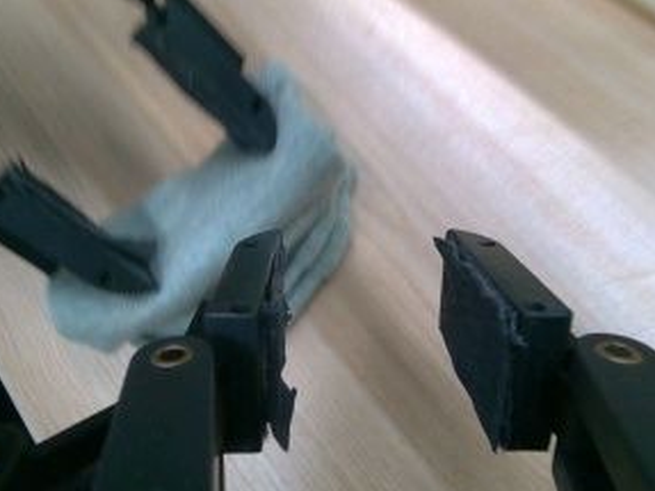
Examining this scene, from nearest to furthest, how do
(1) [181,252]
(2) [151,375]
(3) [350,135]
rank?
(2) [151,375]
(1) [181,252]
(3) [350,135]

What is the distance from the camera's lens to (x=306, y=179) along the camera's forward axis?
0.12m

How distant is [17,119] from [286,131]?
0.12 meters

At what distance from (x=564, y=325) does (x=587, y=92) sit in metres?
0.11

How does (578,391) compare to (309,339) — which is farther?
(309,339)

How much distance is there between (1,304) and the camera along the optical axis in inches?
6.11

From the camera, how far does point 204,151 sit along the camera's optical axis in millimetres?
160

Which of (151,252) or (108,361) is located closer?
(151,252)

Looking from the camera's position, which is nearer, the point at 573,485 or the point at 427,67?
the point at 573,485

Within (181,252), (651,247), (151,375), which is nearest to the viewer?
(151,375)

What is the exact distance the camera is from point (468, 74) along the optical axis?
0.15m

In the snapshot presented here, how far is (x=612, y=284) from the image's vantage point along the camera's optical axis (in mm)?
131

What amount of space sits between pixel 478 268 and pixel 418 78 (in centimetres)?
9.3

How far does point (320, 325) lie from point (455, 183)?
2.22 inches

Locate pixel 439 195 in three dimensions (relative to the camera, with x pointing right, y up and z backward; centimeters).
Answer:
(3.2, 1.5, -14.5)

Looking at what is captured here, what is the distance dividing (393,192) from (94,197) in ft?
0.32

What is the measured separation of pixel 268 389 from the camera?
0.243 feet

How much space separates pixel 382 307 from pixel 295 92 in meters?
0.06

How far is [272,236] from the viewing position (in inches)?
3.61

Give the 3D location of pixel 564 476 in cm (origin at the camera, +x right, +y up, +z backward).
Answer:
(3.2, -3.1, -6.7)

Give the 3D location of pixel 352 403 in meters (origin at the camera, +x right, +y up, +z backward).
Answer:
(0.007, -0.042, -0.132)

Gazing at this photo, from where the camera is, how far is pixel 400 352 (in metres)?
0.13

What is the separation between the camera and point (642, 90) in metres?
0.14
